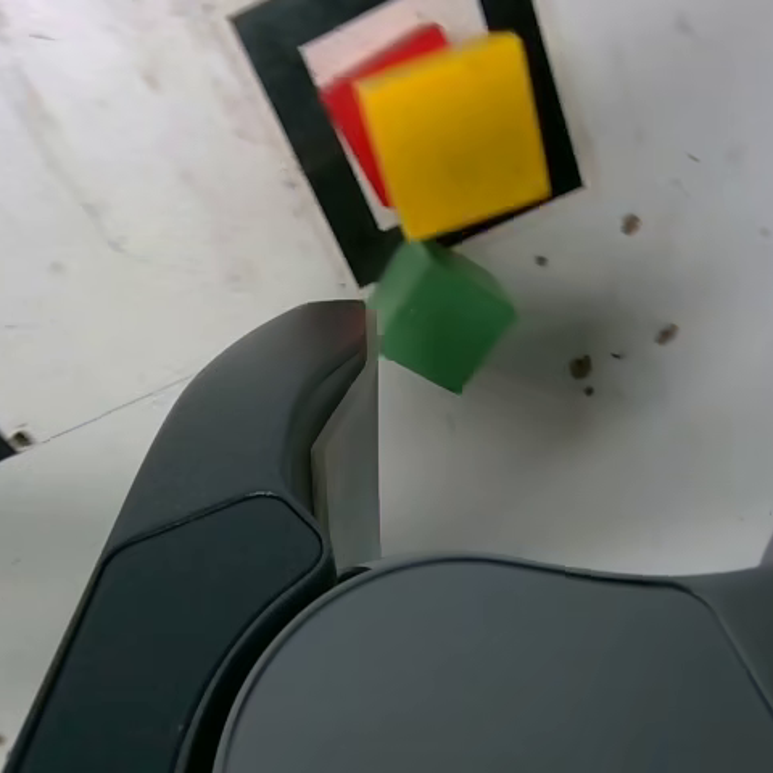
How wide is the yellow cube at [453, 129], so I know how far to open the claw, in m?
0.041 metres
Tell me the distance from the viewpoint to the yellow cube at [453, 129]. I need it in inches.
6.2 inches
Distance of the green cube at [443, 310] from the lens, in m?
0.222 metres
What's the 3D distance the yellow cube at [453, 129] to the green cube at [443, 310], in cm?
7.6 centimetres
